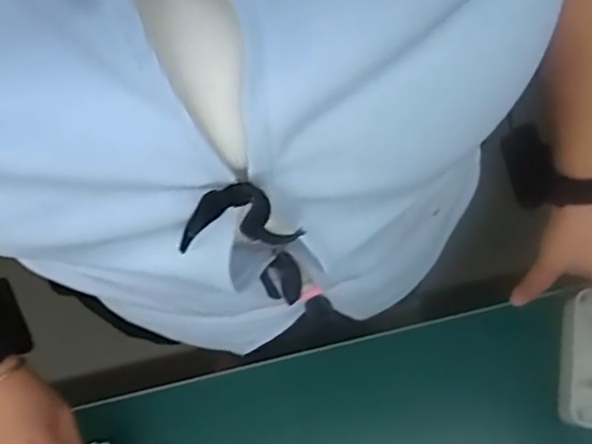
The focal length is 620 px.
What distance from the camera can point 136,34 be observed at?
0.189 meters

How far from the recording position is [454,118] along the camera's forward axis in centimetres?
24.8

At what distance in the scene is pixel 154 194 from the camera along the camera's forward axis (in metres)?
0.234

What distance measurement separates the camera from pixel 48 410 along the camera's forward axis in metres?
0.504

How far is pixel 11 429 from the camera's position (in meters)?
0.477

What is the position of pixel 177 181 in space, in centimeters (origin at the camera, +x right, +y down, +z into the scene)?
(-4.2, -1.3, 22.9)

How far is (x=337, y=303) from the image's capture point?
0.410m

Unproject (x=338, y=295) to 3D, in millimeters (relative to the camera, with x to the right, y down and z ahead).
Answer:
(29, 50, 404)

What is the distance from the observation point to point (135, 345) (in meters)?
1.072

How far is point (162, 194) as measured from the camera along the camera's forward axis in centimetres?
23.4

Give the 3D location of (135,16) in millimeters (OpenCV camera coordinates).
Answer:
(-45, -57, 186)

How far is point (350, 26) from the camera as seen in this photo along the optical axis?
20.2 centimetres
